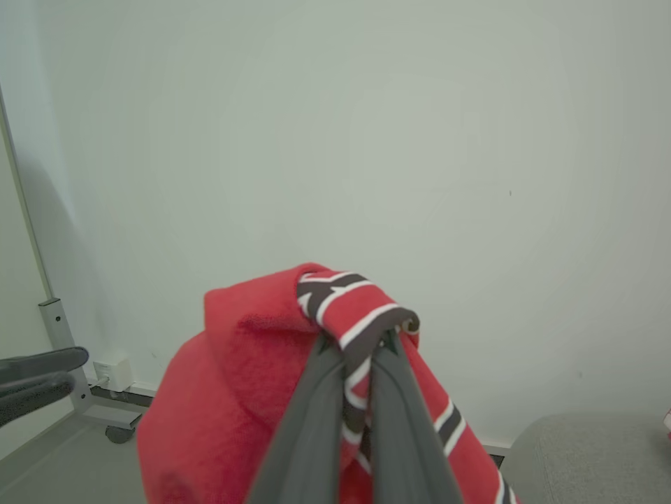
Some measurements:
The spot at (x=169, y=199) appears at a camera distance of 81 cm.
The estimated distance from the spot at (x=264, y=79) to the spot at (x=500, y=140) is 44 cm.
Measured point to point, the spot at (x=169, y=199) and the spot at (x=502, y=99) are 70 cm apart.
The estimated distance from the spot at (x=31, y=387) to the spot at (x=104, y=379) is 99 cm.
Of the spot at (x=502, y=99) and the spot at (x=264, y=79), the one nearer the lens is the spot at (x=502, y=99).
